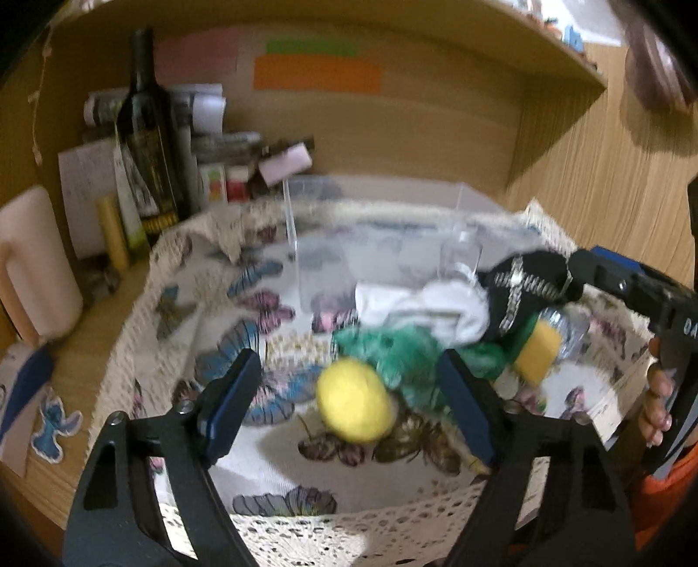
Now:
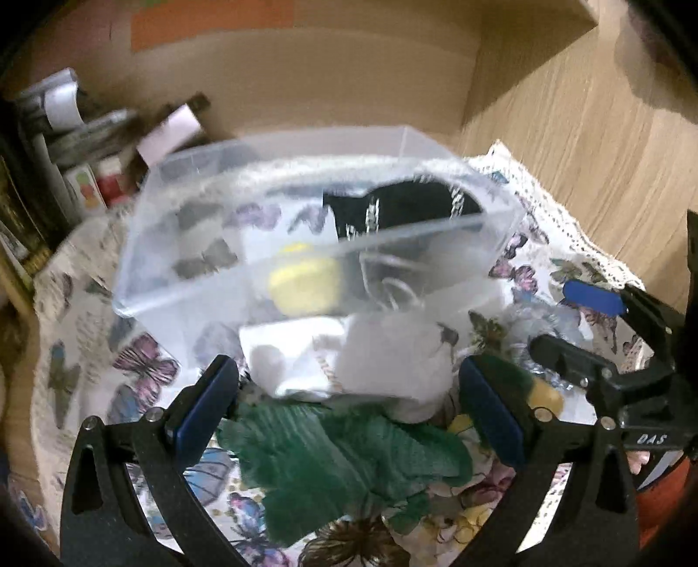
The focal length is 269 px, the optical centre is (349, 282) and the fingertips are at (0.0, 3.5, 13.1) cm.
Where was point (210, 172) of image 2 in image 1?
[315, 199]
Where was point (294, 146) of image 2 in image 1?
[376, 191]
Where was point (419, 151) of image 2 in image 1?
[471, 205]
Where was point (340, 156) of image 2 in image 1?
[410, 203]
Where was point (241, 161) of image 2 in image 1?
[338, 196]
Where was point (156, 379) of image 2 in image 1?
[277, 316]
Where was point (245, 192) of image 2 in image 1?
[341, 219]
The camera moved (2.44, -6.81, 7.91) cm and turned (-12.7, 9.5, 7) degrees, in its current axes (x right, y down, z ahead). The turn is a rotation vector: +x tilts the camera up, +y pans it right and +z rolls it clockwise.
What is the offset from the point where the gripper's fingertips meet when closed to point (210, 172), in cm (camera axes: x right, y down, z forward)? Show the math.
Same point in image 1: (315, 199)
Lens distortion: too large to triangulate
Depth ≈ 19.4 cm
Right of the camera ≈ -11.9 cm
Down from the camera ≈ -9.3 cm
Offset = (right, down, depth) - fingertips = (-11.9, -9.3, 19.4) - (0.0, 3.5, 13.1) = (-11.9, -12.8, 6.3) cm
Between the fingers? no
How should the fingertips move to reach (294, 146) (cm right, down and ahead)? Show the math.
Same point in image 1: (376, 191)
Lens distortion: too large to triangulate
Depth ≈ 21.6 cm
Right of the camera ≈ -4.9 cm
Down from the camera ≈ -12.2 cm
Offset = (right, down, depth) - fingertips = (-4.9, -12.2, 21.6) - (0.0, 3.5, 13.1) = (-4.9, -15.7, 8.5) cm
Between the fingers? no
